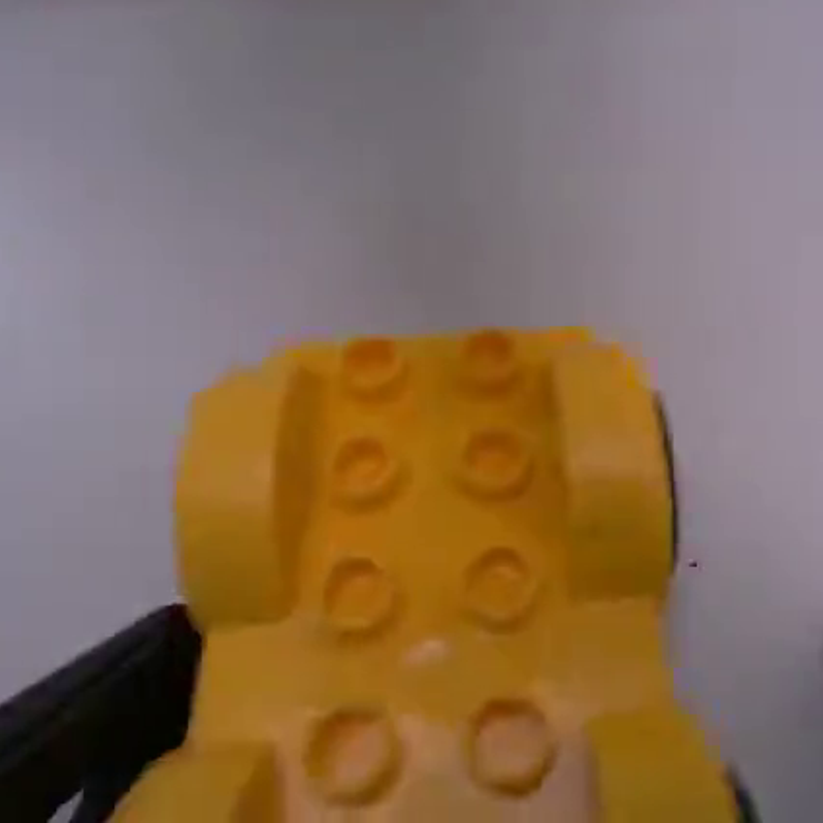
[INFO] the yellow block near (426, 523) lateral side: Left.
